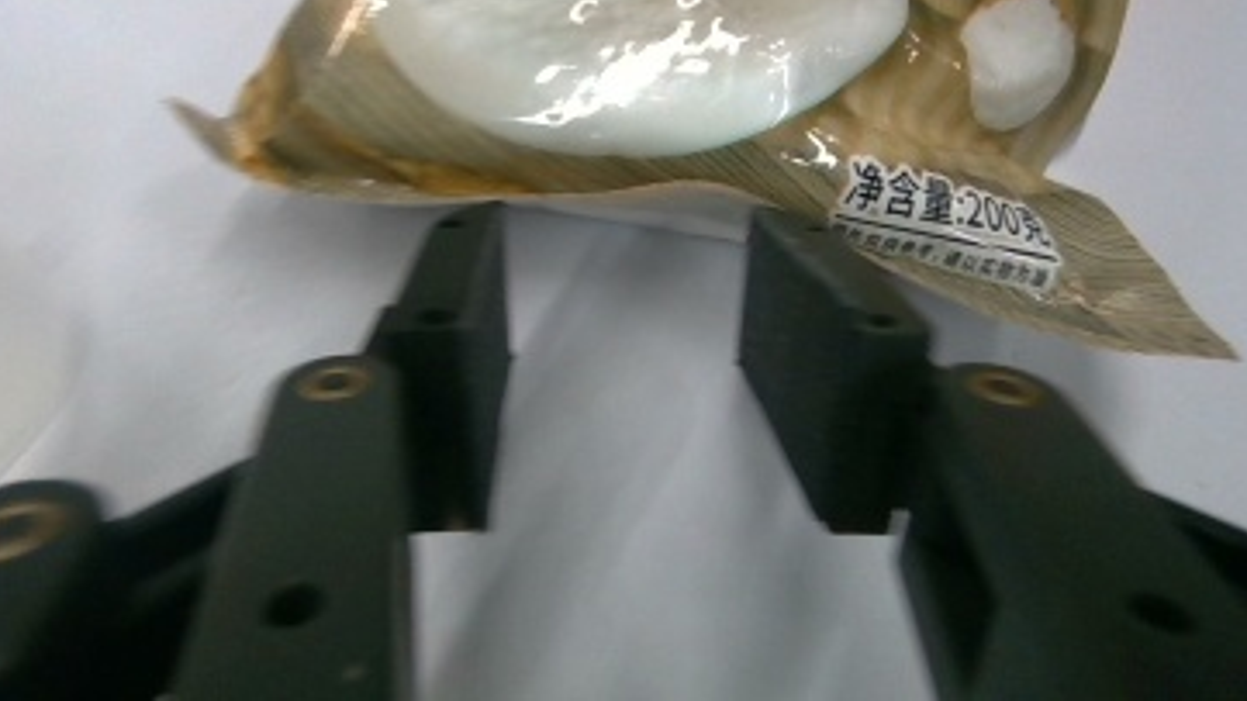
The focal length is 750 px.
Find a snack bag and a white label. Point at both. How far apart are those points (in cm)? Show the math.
Snack bag: pixel (675, 63), depth ≈ 10.9 cm
White label: pixel (951, 222), depth ≈ 10.5 cm
Offset in the image plane ≈ 4.5 cm
Depth offset = 10.9 − 10.5 = 0.4 cm
Total distance = √(offset in the image plane² + depth offset²) = √(4.5² + 0.4²) = 4.5 cm
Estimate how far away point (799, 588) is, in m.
0.111
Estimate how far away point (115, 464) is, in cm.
11.8
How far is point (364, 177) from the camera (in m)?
0.118
